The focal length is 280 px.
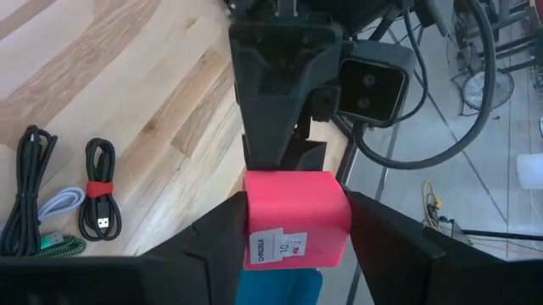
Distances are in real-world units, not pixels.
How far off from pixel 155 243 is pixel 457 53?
488.7 cm

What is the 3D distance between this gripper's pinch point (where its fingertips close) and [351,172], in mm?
601

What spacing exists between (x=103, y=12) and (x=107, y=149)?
0.661 ft

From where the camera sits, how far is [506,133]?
467.9cm

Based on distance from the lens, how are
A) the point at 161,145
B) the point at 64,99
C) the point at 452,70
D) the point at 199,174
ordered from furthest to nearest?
1. the point at 452,70
2. the point at 199,174
3. the point at 161,145
4. the point at 64,99

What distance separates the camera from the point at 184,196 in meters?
0.433

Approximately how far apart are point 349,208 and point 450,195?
384.7 cm

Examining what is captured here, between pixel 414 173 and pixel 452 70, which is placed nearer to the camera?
pixel 414 173

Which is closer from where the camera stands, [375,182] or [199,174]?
[199,174]

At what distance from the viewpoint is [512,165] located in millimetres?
4759

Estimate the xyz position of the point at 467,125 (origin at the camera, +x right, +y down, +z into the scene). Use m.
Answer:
(2.765, -0.418, 3.895)

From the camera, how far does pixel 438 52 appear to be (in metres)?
3.569

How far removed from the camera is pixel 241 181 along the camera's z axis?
0.501 m

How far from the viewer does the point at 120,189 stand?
1.240 feet

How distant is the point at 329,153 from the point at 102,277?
0.646 m

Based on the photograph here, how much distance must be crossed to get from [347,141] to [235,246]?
2.182 ft

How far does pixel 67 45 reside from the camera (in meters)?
0.358

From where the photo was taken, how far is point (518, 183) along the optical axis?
13.495ft

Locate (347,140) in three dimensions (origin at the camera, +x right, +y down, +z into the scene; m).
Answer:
(0.193, -0.039, 0.714)

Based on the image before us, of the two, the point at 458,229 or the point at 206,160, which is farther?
the point at 458,229

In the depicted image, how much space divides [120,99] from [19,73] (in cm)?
10.9

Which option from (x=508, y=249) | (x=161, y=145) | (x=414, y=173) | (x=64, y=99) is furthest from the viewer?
(x=508, y=249)

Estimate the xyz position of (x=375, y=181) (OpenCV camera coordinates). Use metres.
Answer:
(0.877, 0.227, 2.353)

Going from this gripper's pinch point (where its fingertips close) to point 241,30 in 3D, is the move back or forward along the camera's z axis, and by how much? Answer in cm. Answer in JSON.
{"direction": "forward", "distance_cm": 3.5}

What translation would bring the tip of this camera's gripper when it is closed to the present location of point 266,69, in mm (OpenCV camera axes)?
(-14, -64, 38)

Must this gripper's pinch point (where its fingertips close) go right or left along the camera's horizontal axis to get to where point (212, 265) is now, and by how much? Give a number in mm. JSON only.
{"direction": "left", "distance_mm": 24}

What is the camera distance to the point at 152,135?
41.3cm
